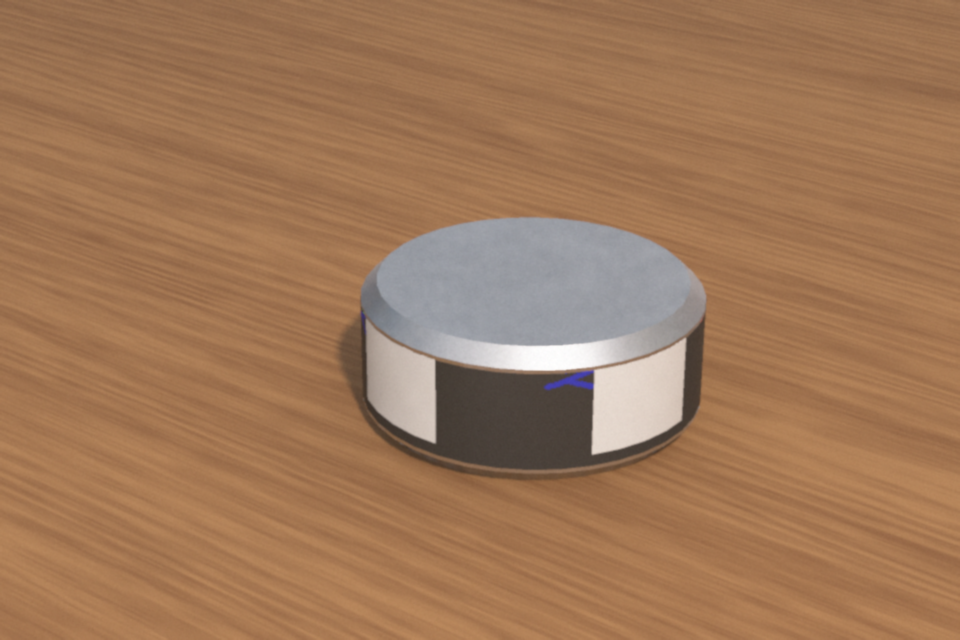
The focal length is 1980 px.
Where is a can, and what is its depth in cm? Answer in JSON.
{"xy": [532, 347], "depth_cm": 45.2}
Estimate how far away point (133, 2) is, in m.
0.822
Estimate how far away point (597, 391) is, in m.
0.455
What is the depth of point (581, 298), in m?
0.476
